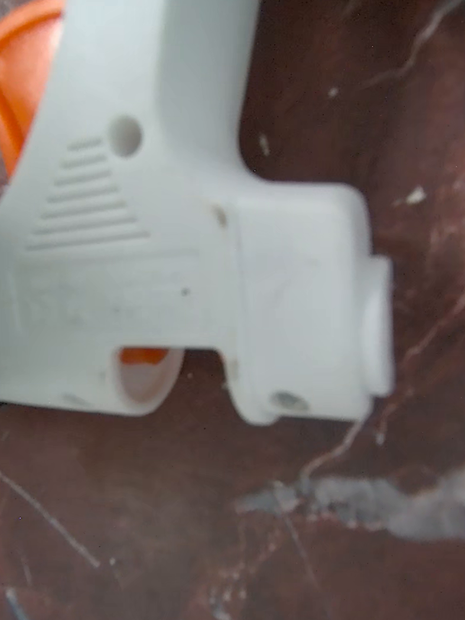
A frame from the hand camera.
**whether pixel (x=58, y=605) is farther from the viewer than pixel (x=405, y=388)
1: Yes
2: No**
1

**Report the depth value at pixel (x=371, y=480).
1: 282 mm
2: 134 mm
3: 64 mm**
3

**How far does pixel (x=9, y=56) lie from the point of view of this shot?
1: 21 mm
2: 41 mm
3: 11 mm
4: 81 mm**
4

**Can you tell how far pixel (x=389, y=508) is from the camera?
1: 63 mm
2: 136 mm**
1

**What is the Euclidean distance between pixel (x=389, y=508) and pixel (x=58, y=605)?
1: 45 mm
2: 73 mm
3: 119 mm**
2

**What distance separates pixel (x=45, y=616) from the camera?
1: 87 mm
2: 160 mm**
1

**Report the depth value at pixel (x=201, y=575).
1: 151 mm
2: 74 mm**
2

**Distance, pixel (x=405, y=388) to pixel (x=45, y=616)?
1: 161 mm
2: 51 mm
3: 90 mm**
3

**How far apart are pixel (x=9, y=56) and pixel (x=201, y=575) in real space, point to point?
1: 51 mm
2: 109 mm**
2

